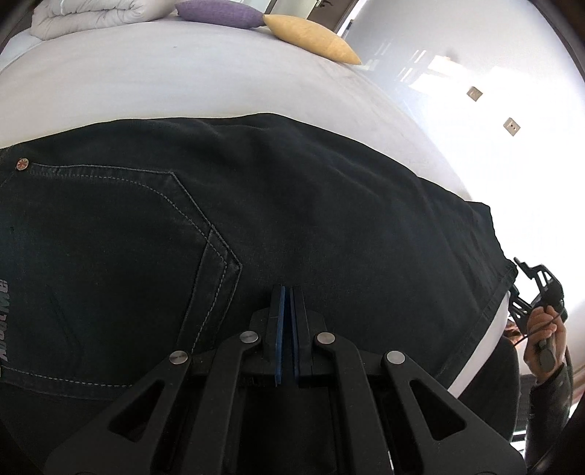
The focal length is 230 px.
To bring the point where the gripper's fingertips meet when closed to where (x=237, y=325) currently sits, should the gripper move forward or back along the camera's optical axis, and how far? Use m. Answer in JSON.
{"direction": "back", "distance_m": 0.028}

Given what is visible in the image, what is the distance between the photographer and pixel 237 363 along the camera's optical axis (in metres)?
0.06

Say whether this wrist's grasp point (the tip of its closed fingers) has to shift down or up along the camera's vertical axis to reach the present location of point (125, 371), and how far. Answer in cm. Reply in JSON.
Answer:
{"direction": "down", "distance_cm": 2.3}

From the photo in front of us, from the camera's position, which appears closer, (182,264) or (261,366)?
(261,366)

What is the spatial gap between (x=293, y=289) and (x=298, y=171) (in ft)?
0.27

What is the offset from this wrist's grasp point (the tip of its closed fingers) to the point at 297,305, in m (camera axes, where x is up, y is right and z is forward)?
(0.005, 0.005, -0.033)

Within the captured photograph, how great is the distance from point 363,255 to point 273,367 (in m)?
0.10

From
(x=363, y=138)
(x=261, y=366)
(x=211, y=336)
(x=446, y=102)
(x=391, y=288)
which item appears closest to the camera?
(x=261, y=366)

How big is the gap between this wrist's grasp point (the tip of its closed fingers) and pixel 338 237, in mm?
51

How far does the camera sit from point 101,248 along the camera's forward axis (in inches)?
3.19

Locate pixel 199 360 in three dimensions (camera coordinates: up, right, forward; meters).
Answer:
(-0.043, -0.031, 0.067)

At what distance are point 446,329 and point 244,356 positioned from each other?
169 millimetres

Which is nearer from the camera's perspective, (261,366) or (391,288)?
(261,366)

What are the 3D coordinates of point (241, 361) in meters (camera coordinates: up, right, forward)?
(-0.041, -0.015, 0.066)

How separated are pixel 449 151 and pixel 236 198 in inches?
60.28

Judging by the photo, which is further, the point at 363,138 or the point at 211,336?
the point at 363,138

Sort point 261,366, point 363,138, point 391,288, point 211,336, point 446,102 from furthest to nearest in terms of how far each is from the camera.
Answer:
point 446,102
point 363,138
point 391,288
point 211,336
point 261,366

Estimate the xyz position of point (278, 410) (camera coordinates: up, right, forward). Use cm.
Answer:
(-8.1, -0.4, 8.4)

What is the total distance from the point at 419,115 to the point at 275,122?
5.462ft

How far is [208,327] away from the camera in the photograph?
97 mm

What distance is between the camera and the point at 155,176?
0.359ft

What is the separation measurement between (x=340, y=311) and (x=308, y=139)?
0.459 feet

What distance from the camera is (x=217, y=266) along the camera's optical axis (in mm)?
108

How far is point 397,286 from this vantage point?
0.489 feet

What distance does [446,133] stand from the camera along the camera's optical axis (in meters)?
1.08

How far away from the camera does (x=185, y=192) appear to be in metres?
0.12

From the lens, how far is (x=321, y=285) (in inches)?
4.98
